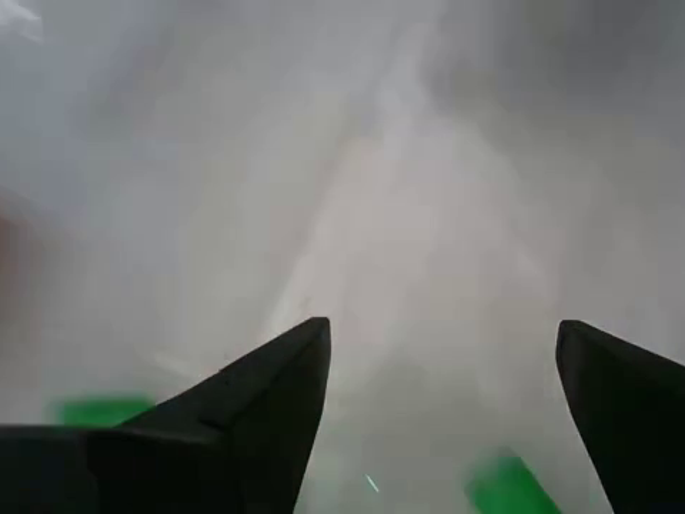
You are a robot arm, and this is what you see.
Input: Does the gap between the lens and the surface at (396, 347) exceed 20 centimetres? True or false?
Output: true
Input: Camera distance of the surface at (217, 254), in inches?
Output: 10.8 inches
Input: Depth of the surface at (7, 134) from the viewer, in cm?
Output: 31.0 centimetres
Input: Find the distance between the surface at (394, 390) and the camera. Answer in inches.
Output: 9.6 inches
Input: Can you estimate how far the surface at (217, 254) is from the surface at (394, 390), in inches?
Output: 5.0 inches
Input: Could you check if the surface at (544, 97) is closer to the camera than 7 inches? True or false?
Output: false
